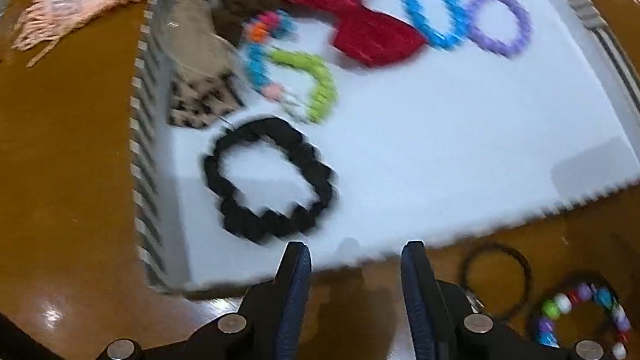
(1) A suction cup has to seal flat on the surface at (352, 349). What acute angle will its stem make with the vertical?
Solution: ~0 degrees.
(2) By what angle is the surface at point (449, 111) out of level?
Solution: ~1 degree.
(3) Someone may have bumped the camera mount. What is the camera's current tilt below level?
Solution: ~69 degrees.
